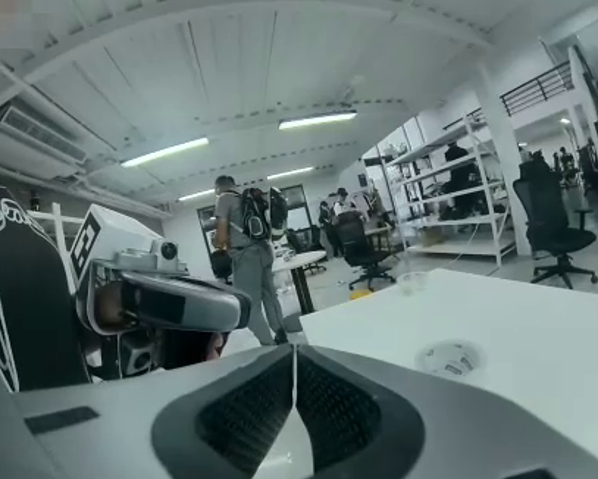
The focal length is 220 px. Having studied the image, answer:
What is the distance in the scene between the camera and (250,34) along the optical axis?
141.0cm

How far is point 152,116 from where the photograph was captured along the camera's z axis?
79.54 inches

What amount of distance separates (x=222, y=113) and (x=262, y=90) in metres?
0.605

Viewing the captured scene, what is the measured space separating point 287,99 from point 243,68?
862mm

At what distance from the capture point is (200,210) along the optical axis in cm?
463.3

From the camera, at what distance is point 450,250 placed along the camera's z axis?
283.3 cm

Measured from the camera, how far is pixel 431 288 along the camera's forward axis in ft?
2.112

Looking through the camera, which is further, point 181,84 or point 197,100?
point 197,100

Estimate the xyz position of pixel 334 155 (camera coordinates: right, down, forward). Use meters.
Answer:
(0.744, -1.785, 4.452)

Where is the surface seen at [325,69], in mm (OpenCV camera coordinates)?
(300, -1932, 2134)

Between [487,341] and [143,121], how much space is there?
123.13 inches

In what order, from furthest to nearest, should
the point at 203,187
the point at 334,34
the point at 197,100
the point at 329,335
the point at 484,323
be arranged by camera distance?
1. the point at 203,187
2. the point at 197,100
3. the point at 334,34
4. the point at 329,335
5. the point at 484,323

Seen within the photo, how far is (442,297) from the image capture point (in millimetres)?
570

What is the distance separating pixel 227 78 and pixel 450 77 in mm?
2929

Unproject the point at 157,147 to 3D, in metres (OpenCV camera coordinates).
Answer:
(-1.804, -1.166, 2.425)

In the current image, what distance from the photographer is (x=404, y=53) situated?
1.984 metres

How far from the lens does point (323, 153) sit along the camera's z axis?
4.454 m

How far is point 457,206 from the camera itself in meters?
2.801

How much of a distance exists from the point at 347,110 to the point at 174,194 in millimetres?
3601

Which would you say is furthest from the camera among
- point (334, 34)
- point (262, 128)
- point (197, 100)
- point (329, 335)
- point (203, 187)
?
point (203, 187)

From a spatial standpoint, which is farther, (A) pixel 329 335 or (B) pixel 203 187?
(B) pixel 203 187

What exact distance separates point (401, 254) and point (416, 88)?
2905mm

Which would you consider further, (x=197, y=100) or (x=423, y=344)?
(x=197, y=100)
